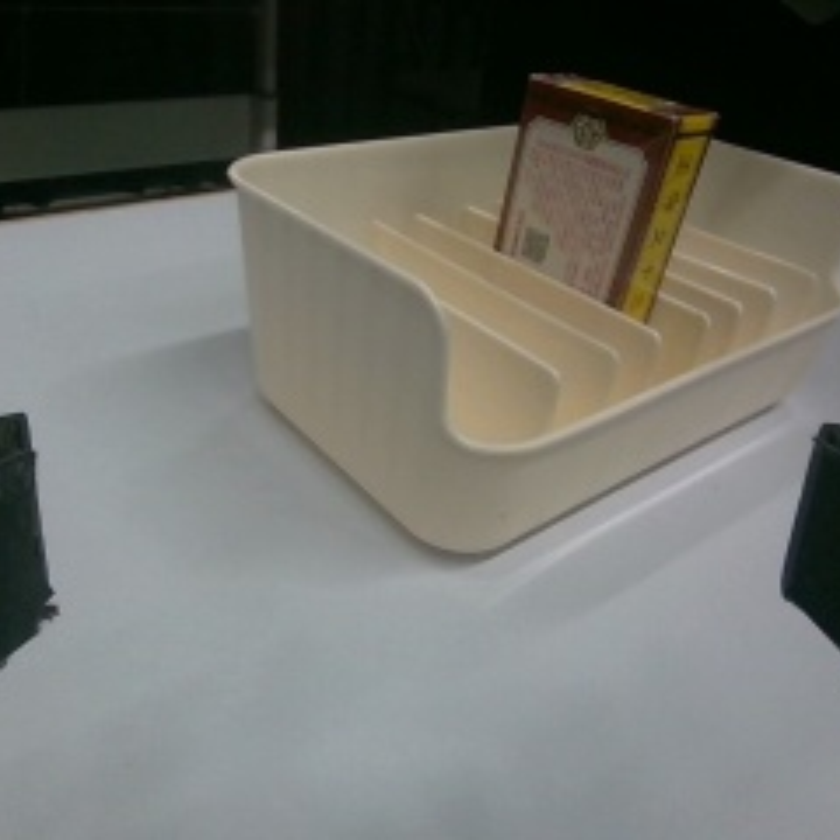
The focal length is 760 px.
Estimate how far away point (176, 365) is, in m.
0.335
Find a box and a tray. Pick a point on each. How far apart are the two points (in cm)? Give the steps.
Box: at (607, 155), depth: about 26.0 cm
Tray: at (481, 393), depth: about 24.4 cm
Gap in the image plane: about 9.5 cm
Depth gap = 26.0 - 24.4 = 1.6 cm
Total distance = sqrt(gap in the image plane^2 + depth gap^2) = sqrt(9.5^2 + 1.6^2) = 9.6 cm
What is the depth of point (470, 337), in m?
0.244
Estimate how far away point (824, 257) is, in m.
0.316
